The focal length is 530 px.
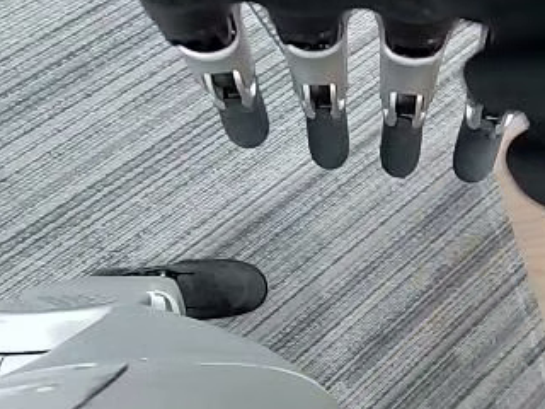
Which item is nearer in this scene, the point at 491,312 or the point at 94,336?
the point at 94,336

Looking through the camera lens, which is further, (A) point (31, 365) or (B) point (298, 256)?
(B) point (298, 256)

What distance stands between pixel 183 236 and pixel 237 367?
1.684 ft

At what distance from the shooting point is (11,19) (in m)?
0.638

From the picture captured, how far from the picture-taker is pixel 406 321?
65.0 centimetres

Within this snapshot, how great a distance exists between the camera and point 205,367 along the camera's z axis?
0.119 metres

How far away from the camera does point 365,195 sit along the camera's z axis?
2.201ft

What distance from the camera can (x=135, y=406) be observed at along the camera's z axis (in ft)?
0.335

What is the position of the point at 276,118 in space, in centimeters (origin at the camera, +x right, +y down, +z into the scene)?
(0.8, -10.0, 67.0)

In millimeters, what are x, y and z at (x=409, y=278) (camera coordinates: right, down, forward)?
(175, 94, 662)

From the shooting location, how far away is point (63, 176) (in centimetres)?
61.7

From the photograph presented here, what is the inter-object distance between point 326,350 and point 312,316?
4.5cm

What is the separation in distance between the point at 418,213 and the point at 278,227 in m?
0.185

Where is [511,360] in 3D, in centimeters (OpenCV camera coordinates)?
(32.6, 21.1, 66.7)

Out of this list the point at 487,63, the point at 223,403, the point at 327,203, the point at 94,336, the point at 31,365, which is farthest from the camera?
the point at 327,203

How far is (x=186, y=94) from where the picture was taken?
2.151ft

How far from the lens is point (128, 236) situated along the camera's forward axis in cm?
61.6

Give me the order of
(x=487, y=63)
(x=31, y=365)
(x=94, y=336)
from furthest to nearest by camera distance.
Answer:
(x=94, y=336) > (x=31, y=365) > (x=487, y=63)

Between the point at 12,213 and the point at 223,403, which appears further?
the point at 12,213

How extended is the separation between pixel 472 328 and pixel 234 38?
2.041ft

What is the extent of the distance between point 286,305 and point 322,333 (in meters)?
0.055

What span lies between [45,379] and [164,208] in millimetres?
504

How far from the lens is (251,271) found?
0.615 metres
